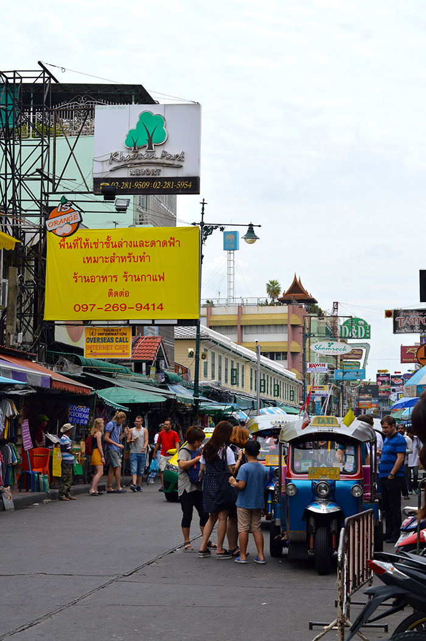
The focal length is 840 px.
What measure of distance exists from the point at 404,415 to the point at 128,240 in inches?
399

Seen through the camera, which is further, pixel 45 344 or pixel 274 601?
pixel 45 344

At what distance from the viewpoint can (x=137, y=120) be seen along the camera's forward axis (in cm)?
2716

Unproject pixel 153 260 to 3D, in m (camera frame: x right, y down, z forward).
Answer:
(-1.81, -1.82, 25.47)

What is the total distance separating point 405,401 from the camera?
20609 millimetres

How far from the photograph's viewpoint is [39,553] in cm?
1138

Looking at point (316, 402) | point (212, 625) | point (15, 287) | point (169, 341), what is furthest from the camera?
point (316, 402)

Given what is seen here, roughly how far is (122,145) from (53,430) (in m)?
9.53

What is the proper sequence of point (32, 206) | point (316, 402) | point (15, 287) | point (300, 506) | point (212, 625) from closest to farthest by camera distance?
point (212, 625), point (300, 506), point (15, 287), point (32, 206), point (316, 402)

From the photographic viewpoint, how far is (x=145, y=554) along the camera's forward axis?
37.6ft

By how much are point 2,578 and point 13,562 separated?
120 cm

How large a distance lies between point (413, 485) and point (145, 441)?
721 centimetres

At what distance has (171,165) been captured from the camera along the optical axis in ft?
87.5

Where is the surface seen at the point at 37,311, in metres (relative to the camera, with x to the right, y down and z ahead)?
(-5.36, -0.28, 25.75)

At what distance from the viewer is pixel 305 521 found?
10.6m

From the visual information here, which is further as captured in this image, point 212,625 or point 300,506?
point 300,506

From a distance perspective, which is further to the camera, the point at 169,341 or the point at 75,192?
the point at 169,341

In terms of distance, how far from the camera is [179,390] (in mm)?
37000

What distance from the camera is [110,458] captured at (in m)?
21.3

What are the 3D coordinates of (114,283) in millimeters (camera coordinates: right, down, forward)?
(-2988, -1103, 25469)

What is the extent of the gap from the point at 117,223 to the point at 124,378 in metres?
10.9

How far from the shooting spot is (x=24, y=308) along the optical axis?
85.6 ft

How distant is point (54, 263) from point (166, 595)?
1809cm
